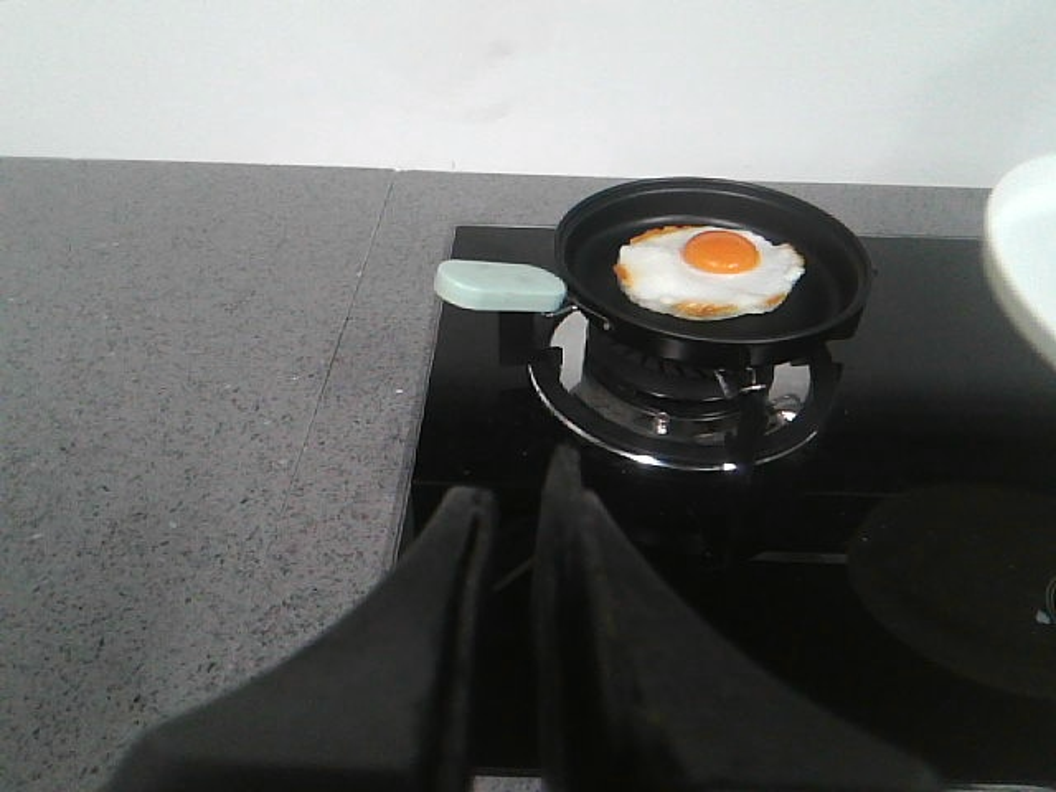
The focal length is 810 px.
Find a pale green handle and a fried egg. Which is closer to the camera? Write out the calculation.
Pale green handle: pixel (467, 284), depth ≈ 34.3 cm
Fried egg: pixel (702, 273), depth ≈ 43.4 cm
Comparison: 34.3 < 43.4
Closer to the camera: pale green handle
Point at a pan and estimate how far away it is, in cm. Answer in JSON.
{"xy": [822, 306], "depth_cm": 41.9}
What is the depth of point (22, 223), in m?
0.611
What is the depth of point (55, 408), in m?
0.451
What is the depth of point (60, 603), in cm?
35.3
